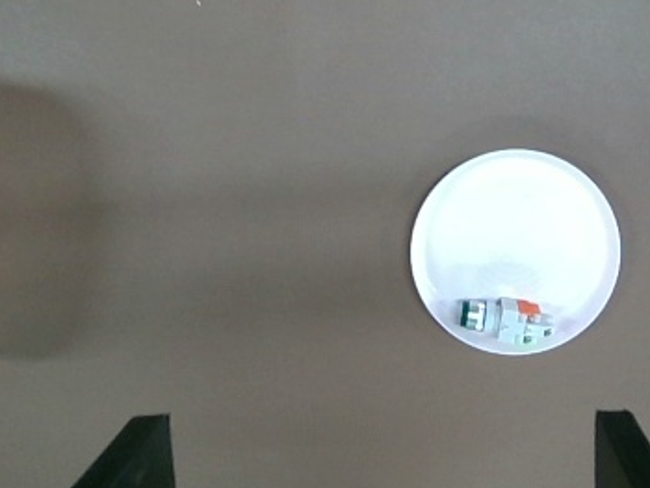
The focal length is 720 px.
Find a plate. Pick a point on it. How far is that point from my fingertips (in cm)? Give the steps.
Where the fingertips would meet: at (383, 424), depth ~ 16.4 cm
Plate: at (515, 225), depth ~ 64.4 cm
Forward = object depth - fingertip depth = 64.4 - 16.4 = 48.0 cm
Right of the fingertips ~ 8.6 cm
Down from the fingertips ~ -0.3 cm
Total distance = sqrt(forward**2 + right**2 + down**2) = sqrt(48.0**2 + 8.6**2 + (-0.3)**2) = 48.8 cm
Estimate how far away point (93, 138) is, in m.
0.649
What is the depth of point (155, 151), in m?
0.649
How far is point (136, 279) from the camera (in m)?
0.661
